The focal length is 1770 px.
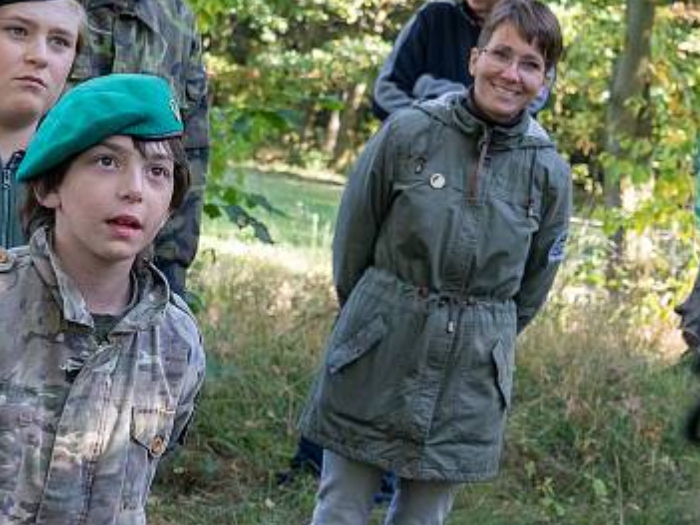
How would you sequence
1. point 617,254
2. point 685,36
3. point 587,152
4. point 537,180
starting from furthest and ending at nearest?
point 587,152, point 685,36, point 617,254, point 537,180

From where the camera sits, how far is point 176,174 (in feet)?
13.0

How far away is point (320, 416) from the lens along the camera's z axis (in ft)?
17.8

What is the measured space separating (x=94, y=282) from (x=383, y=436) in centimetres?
179

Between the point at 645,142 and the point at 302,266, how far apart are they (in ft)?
8.98

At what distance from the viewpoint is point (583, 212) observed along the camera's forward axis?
1524 centimetres

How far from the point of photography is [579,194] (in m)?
23.5

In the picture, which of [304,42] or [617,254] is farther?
[304,42]

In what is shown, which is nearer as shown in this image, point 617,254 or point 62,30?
point 62,30

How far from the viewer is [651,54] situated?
17313 mm

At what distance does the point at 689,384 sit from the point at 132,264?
19.2ft

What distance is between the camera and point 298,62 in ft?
104

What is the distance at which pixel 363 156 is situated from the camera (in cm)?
548

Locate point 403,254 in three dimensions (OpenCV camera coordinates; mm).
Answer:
(164, -24, 5399)

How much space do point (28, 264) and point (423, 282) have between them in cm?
197

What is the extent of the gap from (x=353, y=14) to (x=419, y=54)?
23.9 meters

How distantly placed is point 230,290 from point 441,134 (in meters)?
4.66

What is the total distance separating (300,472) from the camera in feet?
25.5

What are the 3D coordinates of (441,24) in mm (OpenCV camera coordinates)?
(375, -971, 7237)

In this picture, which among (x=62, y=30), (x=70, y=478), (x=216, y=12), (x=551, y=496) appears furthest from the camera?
(x=216, y=12)

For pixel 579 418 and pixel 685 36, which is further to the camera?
pixel 685 36

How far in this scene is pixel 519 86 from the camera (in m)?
5.37

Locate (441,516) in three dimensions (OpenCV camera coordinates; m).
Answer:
(0.28, 0.78, 5.47)
